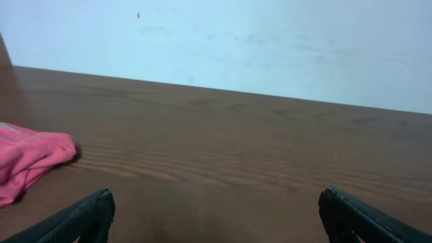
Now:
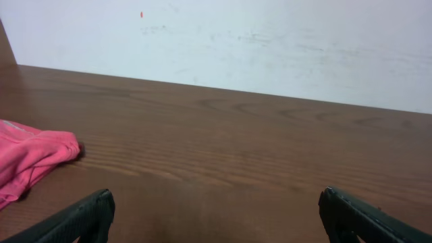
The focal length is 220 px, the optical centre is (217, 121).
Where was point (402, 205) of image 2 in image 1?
[397, 204]
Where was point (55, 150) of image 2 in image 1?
[50, 152]
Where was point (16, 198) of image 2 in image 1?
[11, 201]
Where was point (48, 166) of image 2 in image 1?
[44, 168]
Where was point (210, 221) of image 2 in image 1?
[207, 222]
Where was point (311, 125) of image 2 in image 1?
[308, 125]
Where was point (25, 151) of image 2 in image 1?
[21, 153]
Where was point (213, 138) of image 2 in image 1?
[210, 139]
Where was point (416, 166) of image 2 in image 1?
[411, 165]
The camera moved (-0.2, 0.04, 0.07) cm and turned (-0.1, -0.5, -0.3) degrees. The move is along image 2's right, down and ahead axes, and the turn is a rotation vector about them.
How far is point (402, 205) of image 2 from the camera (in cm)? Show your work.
In image 1: (397, 204)
Lens distortion: small
With the camera's turn undone = (397, 204) rotated by (0.1, 0.5, 0.3) degrees = (400, 205)
Shift in x = 400 − 402 = -2 px, too small to triangulate
Estimated depth ≈ 32.6 cm
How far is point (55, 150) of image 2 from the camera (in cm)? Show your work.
In image 1: (50, 152)
Lens distortion: small
With the camera's turn undone = (50, 152) rotated by (0.1, 0.5, 0.3) degrees = (53, 151)
Shift in x = 53 − 55 = -2 px, too small to triangulate
Estimated depth ≈ 29.8 cm
